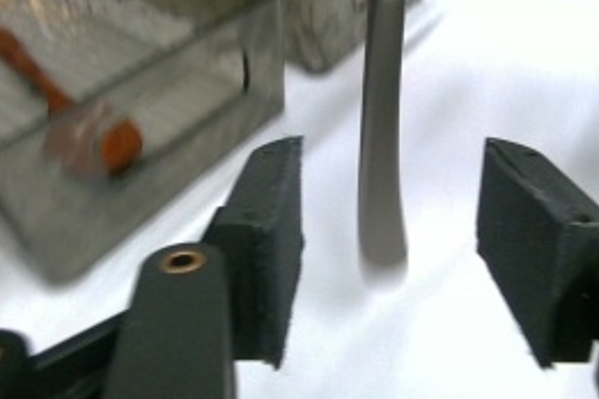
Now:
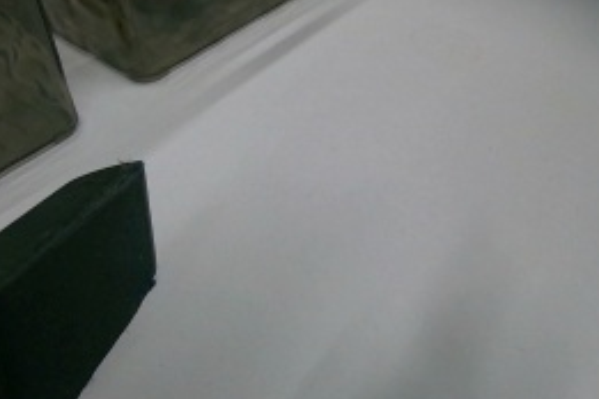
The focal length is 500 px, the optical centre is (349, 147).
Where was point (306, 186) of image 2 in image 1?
out of view
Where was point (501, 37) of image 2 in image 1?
[477, 179]
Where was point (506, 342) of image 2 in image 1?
out of view
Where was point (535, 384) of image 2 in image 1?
out of view
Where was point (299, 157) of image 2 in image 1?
hidden
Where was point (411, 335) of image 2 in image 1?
out of view
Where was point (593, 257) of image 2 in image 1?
out of view
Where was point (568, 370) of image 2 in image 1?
out of view
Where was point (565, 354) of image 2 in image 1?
out of view
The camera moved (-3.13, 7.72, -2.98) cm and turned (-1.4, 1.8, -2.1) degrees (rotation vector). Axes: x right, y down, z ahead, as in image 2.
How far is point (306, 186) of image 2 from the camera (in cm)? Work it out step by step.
Same point in image 1: out of view, so can't triangulate
Depth by eye: about 19.5 cm
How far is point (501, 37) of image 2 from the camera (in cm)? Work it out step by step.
Same point in image 1: (477, 179)
Lens distortion: small
Without the rotation = (477, 179) rotated by (1.4, -1.8, 2.1) degrees = (459, 171)
Shift in y = 171 - 37 = 134 px
Pixels from centre = 171 - 147 = 24 px
Depth = (focal length * move down - pixels from centre * move ahead) / shift = (500 * 7.72 - 24 * (-2.98)) / 134 = (3860 - (-71.52)) / 134 = 3931.52 / 134 = 29.3 cm
